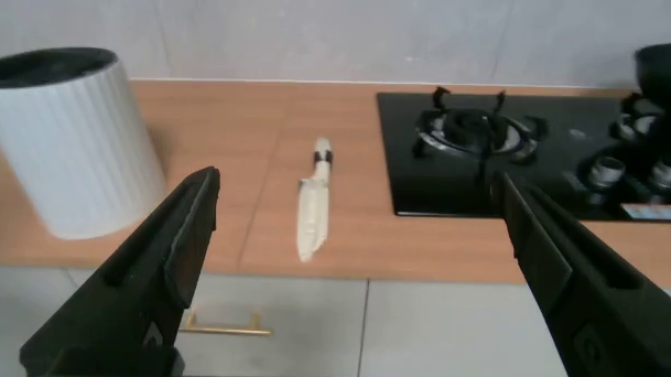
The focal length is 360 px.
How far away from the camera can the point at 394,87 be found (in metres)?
0.87

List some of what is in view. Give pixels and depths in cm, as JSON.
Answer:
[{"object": "pale speckled blade", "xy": [314, 200], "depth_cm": 49.7}]

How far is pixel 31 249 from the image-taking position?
43.4 centimetres

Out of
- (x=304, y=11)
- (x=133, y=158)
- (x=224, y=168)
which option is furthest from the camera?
(x=304, y=11)

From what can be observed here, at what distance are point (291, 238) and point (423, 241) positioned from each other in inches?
6.55

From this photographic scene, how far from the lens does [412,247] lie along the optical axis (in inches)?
17.59

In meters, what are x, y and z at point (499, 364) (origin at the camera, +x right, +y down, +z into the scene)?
(0.278, 0.298, 0.611)

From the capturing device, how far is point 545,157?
2.055 ft

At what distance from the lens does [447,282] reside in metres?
0.43

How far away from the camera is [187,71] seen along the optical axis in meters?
0.89

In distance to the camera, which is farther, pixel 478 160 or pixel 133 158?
pixel 478 160

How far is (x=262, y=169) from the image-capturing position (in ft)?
1.91

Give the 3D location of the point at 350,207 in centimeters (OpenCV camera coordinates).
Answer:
(2.1, 2.7, 50.7)

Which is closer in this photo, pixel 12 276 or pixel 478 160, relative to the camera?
pixel 12 276

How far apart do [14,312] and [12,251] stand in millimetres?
134

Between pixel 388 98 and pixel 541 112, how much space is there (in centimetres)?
32.6

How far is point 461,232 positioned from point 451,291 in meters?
0.08

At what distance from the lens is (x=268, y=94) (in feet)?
2.72
